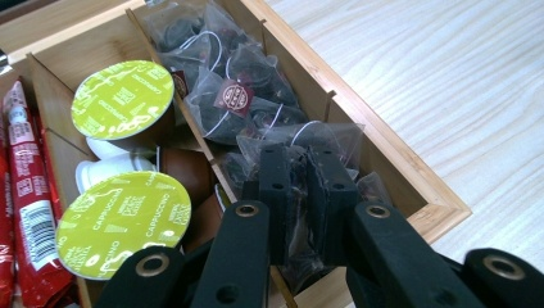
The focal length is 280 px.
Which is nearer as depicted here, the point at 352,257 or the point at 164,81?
the point at 352,257

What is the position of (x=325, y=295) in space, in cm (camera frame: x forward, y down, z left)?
(9.5, 4.9, -1.8)

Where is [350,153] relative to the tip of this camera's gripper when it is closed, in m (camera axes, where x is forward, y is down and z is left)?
(0.026, -0.008, -0.030)

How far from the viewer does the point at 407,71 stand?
23.5 centimetres

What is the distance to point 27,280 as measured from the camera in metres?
0.122

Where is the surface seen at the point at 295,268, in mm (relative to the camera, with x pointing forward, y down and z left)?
(99, 41, -8)

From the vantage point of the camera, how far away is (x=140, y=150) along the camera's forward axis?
16.0 cm

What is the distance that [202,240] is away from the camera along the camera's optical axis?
0.454ft

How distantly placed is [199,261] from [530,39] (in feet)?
1.048

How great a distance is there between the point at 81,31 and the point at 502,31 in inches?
13.35

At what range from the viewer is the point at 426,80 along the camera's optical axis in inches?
9.04

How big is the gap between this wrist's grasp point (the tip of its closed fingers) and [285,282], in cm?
4.2

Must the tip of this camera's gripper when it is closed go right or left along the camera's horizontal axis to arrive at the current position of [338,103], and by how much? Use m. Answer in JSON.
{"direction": "right", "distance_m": 0.023}

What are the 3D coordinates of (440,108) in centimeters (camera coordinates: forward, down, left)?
(21.6, -3.6, -13.2)

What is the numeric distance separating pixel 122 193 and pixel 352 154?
4.34 inches

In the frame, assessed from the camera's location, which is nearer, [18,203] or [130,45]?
[18,203]

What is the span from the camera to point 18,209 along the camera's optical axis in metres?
0.134

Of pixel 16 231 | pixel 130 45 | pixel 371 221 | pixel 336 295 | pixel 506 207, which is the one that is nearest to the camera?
pixel 371 221

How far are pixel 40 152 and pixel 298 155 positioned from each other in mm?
147

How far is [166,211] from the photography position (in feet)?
0.401

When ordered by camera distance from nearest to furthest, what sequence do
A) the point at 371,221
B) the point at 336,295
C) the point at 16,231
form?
the point at 371,221 → the point at 336,295 → the point at 16,231

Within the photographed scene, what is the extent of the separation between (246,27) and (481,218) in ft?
0.658

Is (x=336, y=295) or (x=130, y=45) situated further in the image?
(x=130, y=45)

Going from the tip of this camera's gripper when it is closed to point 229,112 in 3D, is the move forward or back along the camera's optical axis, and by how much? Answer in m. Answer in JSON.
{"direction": "forward", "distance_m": 0.049}

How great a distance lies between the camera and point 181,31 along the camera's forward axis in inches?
7.97

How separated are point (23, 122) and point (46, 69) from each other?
0.170ft

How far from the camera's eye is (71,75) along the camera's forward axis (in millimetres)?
203
